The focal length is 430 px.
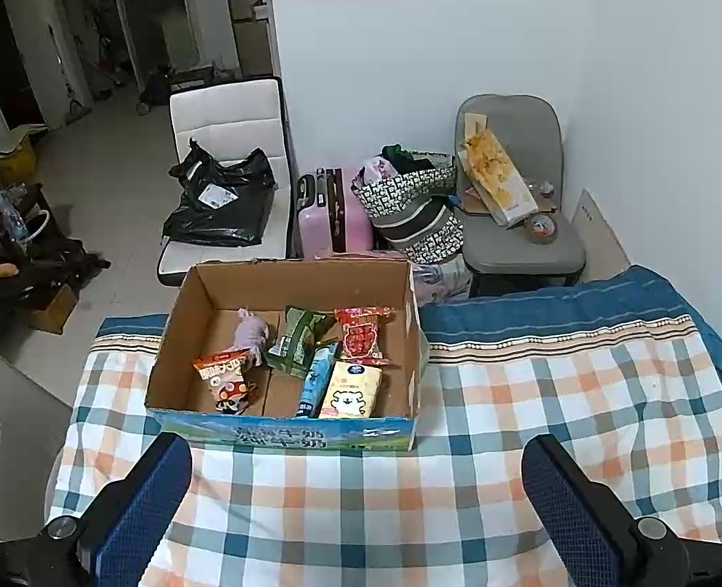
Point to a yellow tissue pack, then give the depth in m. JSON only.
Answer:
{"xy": [352, 390], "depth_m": 0.523}

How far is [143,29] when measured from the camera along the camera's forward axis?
3284 millimetres

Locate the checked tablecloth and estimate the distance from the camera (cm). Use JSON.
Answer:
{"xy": [393, 540], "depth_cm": 43.5}

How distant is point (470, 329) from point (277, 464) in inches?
13.80

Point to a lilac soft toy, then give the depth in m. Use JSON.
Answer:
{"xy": [250, 333], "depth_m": 0.600}

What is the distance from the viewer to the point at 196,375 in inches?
23.46

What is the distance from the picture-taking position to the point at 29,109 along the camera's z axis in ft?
10.57

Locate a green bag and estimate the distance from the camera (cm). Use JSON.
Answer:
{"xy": [298, 345], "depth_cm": 58.3}

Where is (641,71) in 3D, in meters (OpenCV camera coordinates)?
(0.699, -0.566, 0.788)

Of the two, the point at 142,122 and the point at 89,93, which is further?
the point at 89,93

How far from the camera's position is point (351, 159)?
56.17 inches

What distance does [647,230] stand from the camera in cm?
88.2

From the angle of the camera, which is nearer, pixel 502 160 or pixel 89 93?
pixel 502 160

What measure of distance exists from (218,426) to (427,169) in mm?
1067

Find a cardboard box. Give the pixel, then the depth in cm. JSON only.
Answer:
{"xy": [166, 361], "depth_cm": 51.6}

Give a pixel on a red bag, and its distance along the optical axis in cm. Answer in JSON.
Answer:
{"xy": [364, 335], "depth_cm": 60.2}

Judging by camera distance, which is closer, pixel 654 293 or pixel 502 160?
pixel 654 293

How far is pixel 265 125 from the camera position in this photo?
128.6 cm

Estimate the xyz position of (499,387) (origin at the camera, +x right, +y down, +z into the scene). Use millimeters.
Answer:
(196, 132, 571)

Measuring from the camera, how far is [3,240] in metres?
1.52

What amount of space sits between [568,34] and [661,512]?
1286 mm

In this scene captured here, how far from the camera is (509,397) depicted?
0.56 m

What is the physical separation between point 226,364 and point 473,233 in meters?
0.94
